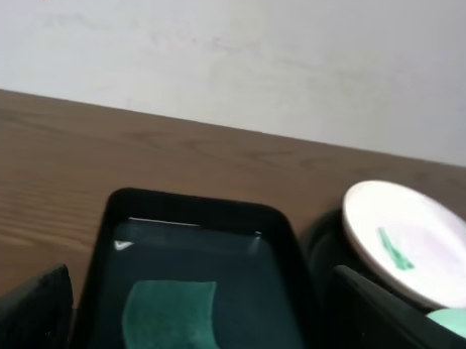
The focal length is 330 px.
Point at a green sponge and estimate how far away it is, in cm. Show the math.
Location: (167, 312)
Edge pixels: (123, 314), (211, 314)
Apparent size = 211 - 123 = 88 px
Actual size ~ 6.4 cm
Distance = focal length * actual size / apparent size = 330 * 6.4 / 88 = 24.0 cm
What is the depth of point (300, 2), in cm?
52.8
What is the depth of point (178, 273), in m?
0.303
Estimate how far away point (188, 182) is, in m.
0.443
